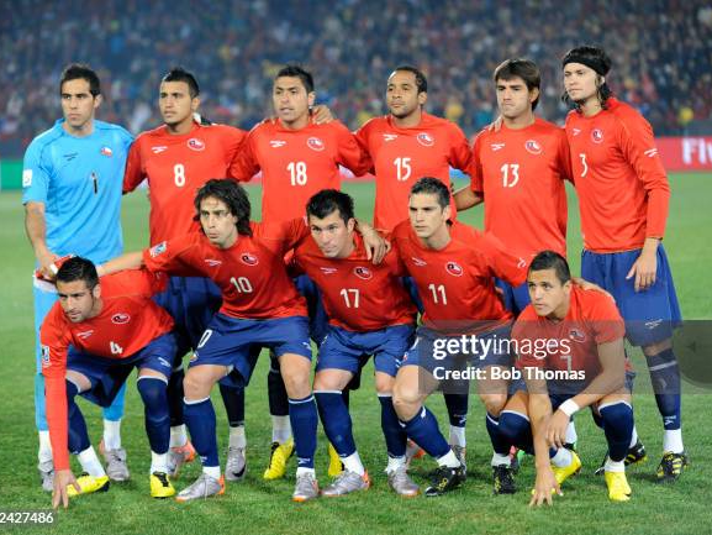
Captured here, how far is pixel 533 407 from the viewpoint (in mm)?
11322

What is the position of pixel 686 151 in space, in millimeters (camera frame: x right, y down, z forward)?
(6870, -2410, 47704)

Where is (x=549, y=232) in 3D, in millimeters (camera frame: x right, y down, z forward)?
(1073, -191, 12714)

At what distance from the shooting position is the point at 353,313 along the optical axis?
1230 cm

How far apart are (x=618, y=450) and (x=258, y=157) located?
330 centimetres

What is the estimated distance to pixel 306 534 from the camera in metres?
10.4

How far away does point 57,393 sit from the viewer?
11.6m

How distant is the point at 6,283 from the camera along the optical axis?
27.2 m

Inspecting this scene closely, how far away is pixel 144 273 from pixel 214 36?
171ft

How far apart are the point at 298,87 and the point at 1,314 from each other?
10767 mm

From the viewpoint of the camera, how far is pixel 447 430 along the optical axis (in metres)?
14.2

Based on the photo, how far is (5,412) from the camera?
15846mm

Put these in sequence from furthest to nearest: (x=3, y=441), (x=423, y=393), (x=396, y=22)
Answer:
(x=396, y=22), (x=3, y=441), (x=423, y=393)

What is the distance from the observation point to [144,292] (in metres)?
12.4

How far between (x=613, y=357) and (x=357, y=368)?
1.71 meters

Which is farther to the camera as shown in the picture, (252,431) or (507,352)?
(252,431)

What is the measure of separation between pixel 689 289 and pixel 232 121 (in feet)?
122

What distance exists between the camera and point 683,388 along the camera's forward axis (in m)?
15.7

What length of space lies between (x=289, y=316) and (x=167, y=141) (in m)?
1.55

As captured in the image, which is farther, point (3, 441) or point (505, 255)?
point (3, 441)

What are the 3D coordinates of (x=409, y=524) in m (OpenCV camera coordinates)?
(0.25, 1.19, 10.63)

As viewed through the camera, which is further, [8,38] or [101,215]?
[8,38]

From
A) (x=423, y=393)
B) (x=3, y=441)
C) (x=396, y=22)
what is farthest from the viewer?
(x=396, y=22)
